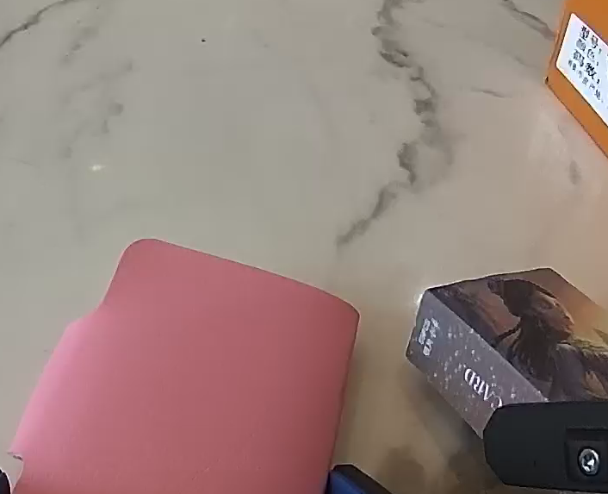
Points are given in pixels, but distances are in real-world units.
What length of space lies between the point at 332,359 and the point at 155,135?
0.146 m

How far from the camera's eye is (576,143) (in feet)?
0.994

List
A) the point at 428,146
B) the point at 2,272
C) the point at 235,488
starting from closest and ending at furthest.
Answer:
the point at 235,488
the point at 2,272
the point at 428,146

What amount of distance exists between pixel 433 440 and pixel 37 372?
0.384 feet

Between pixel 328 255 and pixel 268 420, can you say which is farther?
pixel 328 255

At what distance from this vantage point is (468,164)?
0.900ft

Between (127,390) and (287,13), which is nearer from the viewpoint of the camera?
(127,390)

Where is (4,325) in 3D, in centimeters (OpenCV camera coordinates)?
(-9.3, 2.4, 18.6)

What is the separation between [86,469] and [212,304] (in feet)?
0.176

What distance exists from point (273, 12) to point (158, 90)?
114mm

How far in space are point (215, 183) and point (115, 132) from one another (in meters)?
0.056

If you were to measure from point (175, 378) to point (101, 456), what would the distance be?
2.6 centimetres

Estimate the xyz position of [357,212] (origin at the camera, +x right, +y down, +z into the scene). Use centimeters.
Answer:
(2.0, -1.3, 24.2)

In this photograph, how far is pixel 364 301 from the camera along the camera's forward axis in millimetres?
210

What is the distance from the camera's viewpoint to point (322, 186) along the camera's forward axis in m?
0.250

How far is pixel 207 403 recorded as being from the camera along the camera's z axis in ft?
0.470

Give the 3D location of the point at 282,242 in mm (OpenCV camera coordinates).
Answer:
(-8, -2, 226)

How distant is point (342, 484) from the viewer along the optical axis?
0.133m

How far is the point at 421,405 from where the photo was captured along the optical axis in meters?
0.183

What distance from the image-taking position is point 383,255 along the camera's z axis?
0.742 feet

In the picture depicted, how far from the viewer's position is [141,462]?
130mm

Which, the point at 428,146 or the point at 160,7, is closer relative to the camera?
the point at 428,146

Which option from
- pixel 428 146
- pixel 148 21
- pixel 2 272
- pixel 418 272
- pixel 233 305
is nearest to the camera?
pixel 233 305
